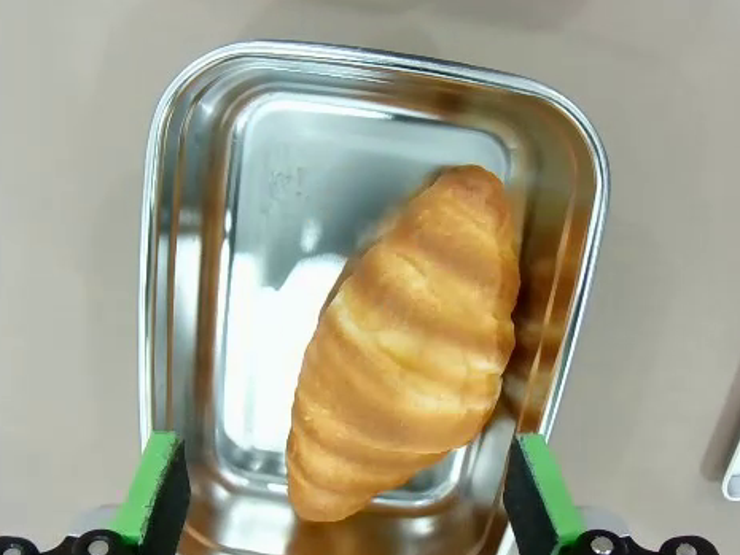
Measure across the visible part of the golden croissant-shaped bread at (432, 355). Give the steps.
Actual span ≈ 6.2 cm
Edge pixels: (319, 321), (499, 375)
Span in the image = √((499 − 319)² + (375 − 321)²) = 188 px
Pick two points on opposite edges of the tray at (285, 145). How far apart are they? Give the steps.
Actual span ≈ 13.0 cm
Edge pixels: (140, 296), (571, 355)
Span in the image = √((571 − 140)² + (355 − 296)²) = 435 px
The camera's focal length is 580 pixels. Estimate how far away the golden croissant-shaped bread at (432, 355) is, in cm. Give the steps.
Depth = focal length × actual span ÷ span in the image = 580 × 6.2 ÷ 188 = 19.1 cm
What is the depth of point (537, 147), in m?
0.18
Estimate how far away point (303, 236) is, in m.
0.21
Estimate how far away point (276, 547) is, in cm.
20.6
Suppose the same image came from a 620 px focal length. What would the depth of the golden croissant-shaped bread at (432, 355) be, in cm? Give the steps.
Depth = focal length × actual span ÷ span in the image = 620 × 6.2 ÷ 188 = 20.4 cm
